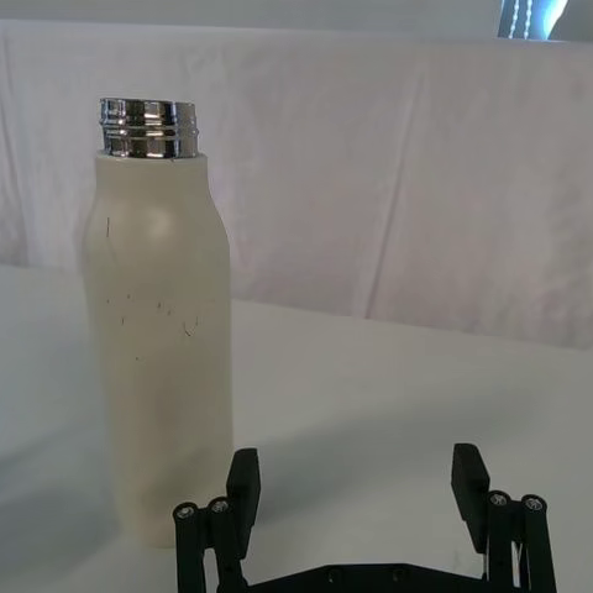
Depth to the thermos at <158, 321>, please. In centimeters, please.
21.3 centimeters or so.
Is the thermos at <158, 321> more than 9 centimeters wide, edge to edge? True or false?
false
